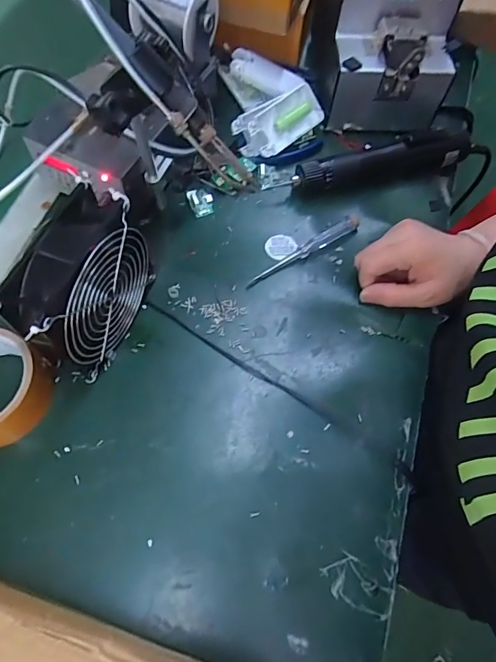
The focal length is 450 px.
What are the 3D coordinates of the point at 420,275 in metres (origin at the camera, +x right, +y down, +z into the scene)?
(0.156, -0.050, 0.403)

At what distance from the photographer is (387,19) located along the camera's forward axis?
1.510 ft

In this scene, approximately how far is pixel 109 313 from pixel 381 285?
0.24 m

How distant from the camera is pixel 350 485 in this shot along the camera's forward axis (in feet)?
1.18

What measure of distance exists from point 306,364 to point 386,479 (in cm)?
11.7

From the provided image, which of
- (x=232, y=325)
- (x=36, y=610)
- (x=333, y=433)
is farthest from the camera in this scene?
(x=232, y=325)

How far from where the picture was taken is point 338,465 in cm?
36.7

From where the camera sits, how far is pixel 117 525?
342mm

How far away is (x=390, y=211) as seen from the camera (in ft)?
1.60

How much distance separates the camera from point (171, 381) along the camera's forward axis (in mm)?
397

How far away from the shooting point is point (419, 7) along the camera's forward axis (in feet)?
1.50

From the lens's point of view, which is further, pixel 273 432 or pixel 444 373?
pixel 273 432

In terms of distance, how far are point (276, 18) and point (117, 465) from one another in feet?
1.56

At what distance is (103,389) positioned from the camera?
1.275 feet

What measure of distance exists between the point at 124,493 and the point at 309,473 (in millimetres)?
149

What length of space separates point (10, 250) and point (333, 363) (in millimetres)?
336

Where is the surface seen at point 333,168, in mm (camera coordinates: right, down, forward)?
(90, -171, 470)

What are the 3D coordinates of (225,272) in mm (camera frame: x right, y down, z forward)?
(-23, -57, 441)

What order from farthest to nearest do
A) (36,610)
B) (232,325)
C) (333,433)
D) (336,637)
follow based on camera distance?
(232,325), (333,433), (336,637), (36,610)

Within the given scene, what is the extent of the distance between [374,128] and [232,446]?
401 millimetres

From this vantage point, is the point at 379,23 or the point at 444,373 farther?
the point at 379,23

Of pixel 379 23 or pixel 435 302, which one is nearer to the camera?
pixel 435 302

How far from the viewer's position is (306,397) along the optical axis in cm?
39.4
